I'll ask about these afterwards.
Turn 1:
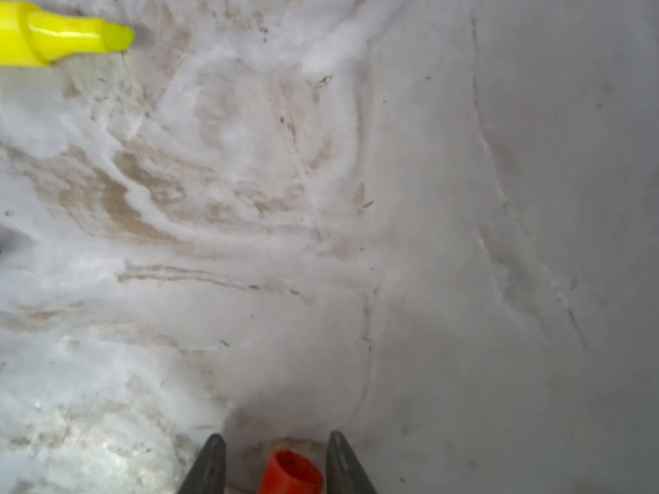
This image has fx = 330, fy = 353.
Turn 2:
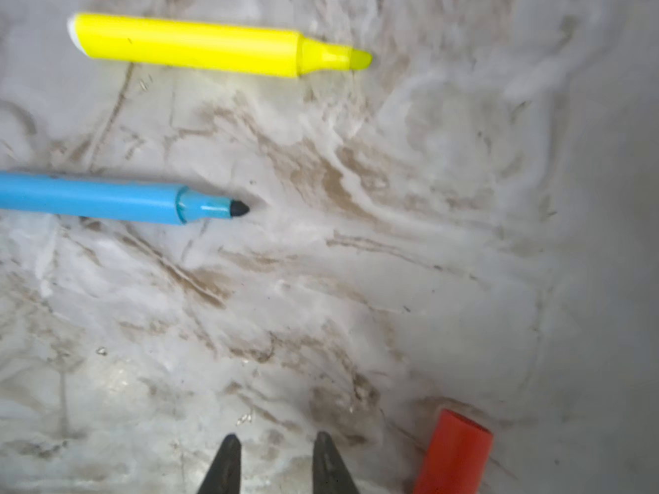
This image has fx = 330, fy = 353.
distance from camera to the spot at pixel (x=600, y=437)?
12.1 cm or so.
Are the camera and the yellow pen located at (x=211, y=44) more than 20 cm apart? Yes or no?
no
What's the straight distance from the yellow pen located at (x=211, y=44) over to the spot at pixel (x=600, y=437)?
18.6 cm
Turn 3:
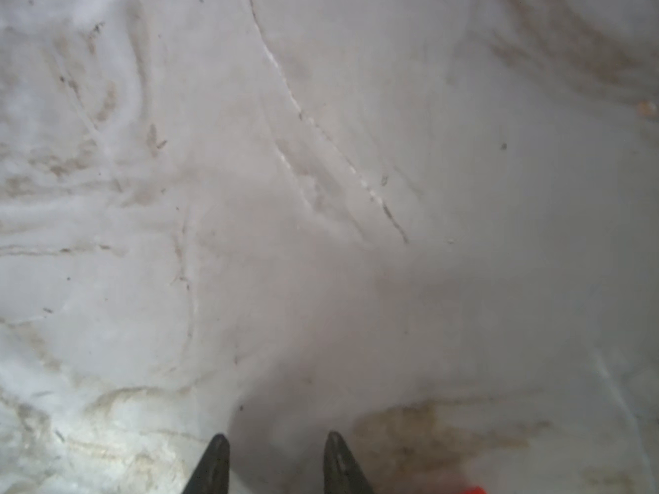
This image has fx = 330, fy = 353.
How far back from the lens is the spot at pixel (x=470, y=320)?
Somewhere near 10.4 cm.
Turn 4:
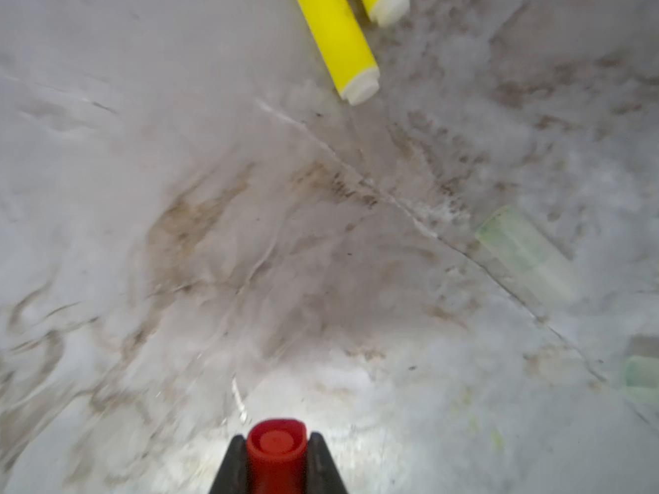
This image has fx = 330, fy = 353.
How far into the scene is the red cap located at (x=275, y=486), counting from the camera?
6.8 cm from the camera.
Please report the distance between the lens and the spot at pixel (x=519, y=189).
The spot at pixel (x=519, y=189) sits about 13.9 cm away.
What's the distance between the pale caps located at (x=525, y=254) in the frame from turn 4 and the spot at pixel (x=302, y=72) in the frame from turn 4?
10.6 cm or so.
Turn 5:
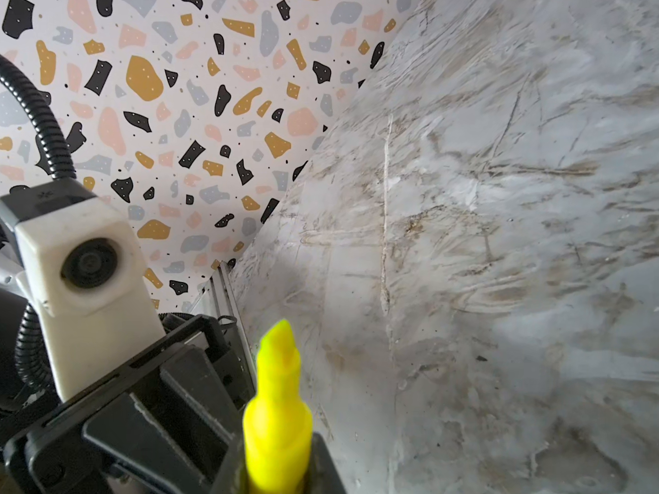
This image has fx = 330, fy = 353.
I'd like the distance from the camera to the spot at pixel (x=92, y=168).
Its depth is about 54.6 cm.
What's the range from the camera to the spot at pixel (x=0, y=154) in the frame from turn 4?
It's roughly 13.2 cm from the lens.
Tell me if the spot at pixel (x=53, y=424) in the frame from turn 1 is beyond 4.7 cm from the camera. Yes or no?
yes
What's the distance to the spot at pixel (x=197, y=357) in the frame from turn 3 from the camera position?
9.3 cm.
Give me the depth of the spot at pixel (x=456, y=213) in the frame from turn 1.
Close to 11.0 cm.
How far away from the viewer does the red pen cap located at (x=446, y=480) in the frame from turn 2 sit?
The depth is 10.6 cm.
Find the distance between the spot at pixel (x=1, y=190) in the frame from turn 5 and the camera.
Roughly 49.6 cm from the viewpoint.
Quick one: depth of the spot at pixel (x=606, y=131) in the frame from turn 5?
It's roughly 27.4 cm from the lens.
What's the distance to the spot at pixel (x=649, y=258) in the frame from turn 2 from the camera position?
12.8 cm.
